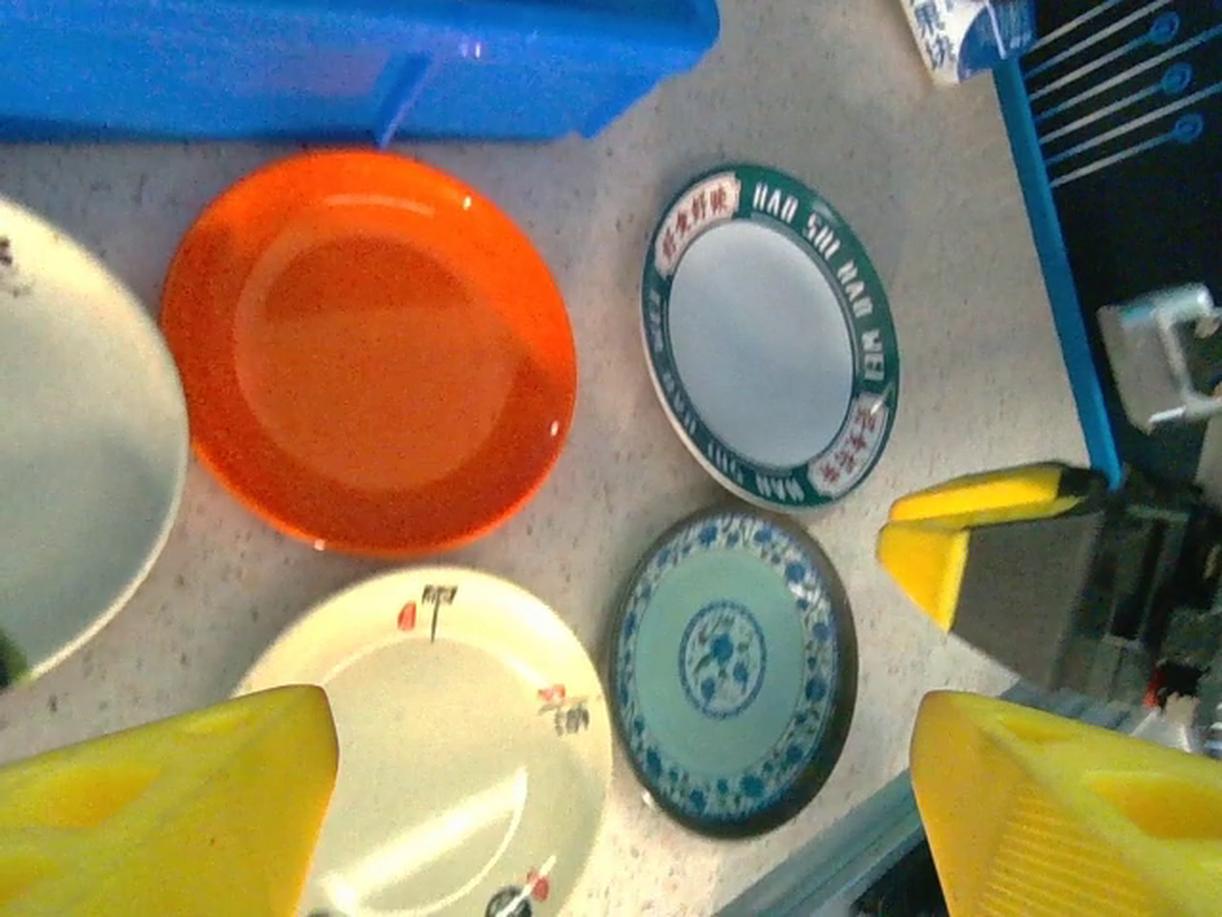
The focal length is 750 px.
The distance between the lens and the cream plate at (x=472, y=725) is 0.288 m.
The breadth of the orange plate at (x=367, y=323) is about 0.144 m.
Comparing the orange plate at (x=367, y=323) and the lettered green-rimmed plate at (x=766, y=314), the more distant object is the lettered green-rimmed plate.
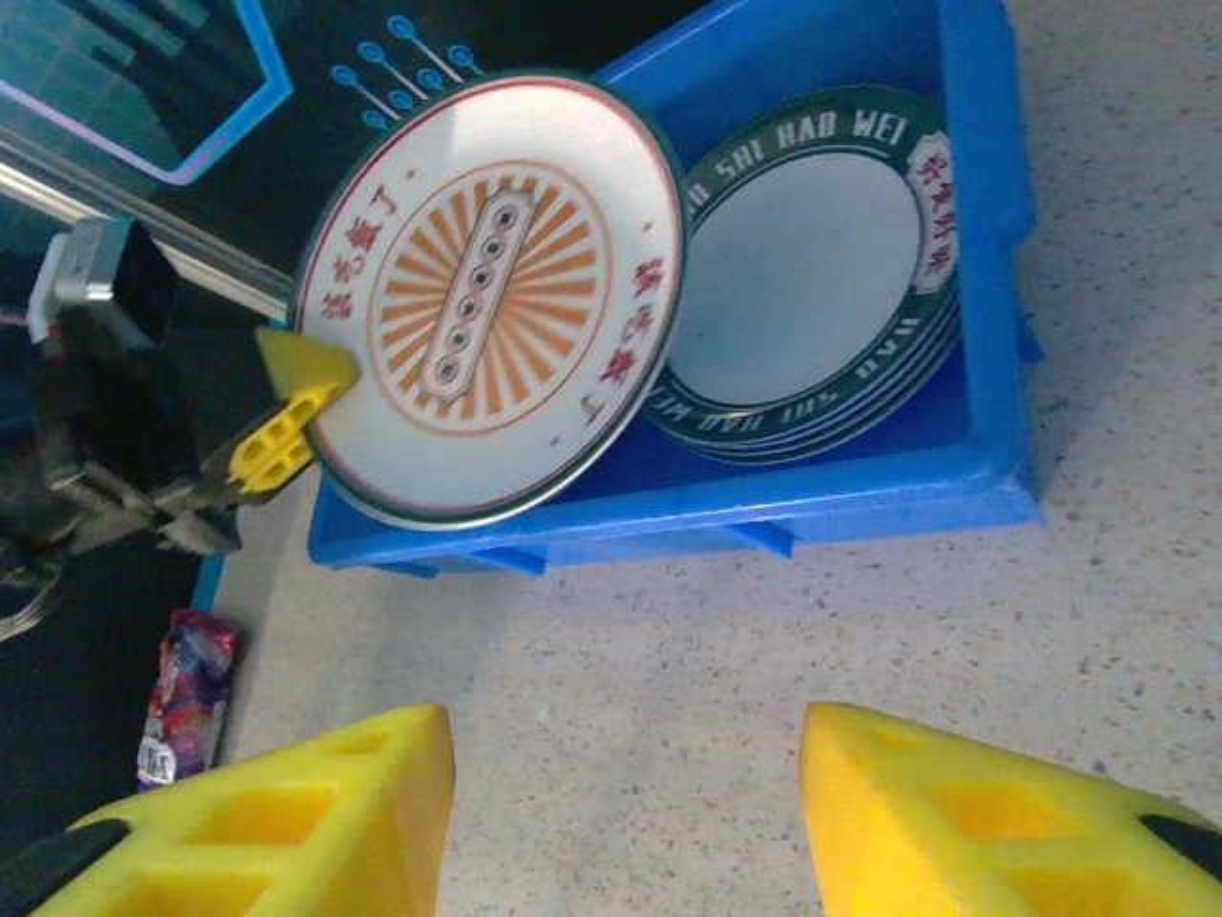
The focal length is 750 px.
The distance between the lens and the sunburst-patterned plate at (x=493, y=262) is 0.291 m.
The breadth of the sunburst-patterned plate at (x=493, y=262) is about 0.174 m.
